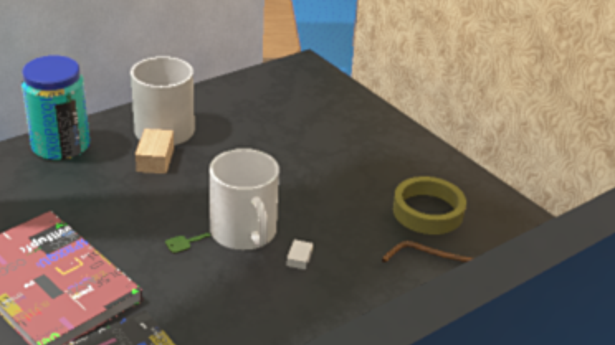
What depth would a depth sensor at the camera report for the block located at [154, 151]?
Options: 197.1 cm | 319.1 cm | 121.8 cm | 75.2 cm
Answer: 121.8 cm
What's the camera's distance to pixel [167, 342]?
Options: 94.0 cm | 23.2 cm | 46.7 cm | 189.4 cm
Answer: 94.0 cm
Tell me the distance from the viewpoint to the mug located at [162, 99].
Options: 505.7 cm | 123.4 cm | 249.8 cm
Answer: 123.4 cm
